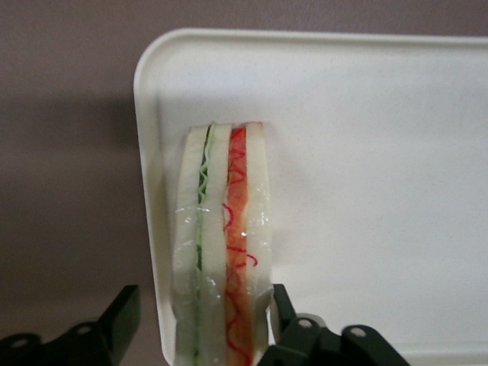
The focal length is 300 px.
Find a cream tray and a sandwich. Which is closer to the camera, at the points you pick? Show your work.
Cream tray: pixel (366, 152), depth ≈ 20.4 cm
Sandwich: pixel (223, 244), depth ≈ 13.3 cm
Compare the depths: 13.3 < 20.4
Closer: sandwich
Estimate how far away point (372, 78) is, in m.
0.19
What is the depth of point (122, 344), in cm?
11.6
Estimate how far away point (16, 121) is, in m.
0.19
